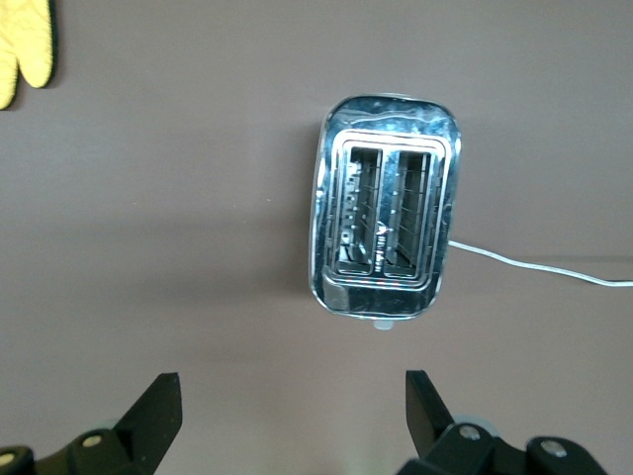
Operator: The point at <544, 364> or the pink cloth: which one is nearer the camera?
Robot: pink cloth not found
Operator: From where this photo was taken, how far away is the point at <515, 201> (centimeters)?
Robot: about 60cm
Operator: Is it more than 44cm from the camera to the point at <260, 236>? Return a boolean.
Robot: true
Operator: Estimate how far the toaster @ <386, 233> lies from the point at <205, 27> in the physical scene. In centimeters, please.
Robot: about 41cm
